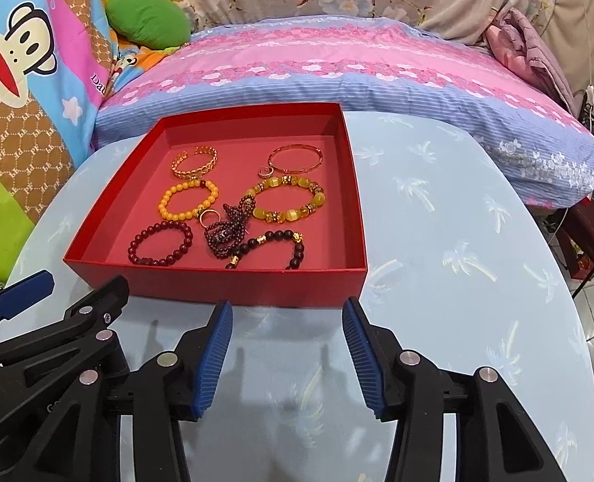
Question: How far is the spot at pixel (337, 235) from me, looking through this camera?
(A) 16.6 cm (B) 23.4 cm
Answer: (B) 23.4 cm

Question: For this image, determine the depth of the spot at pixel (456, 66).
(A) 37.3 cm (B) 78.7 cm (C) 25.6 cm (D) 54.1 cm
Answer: (D) 54.1 cm

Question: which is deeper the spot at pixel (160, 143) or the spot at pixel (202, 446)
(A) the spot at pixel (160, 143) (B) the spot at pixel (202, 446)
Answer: (A) the spot at pixel (160, 143)

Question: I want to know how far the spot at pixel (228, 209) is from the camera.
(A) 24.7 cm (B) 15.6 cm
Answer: (A) 24.7 cm

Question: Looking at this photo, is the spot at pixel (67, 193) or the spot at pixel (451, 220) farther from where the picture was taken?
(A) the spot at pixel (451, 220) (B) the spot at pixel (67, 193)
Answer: (B) the spot at pixel (67, 193)

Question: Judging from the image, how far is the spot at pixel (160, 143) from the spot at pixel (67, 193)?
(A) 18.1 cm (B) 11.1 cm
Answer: (A) 18.1 cm

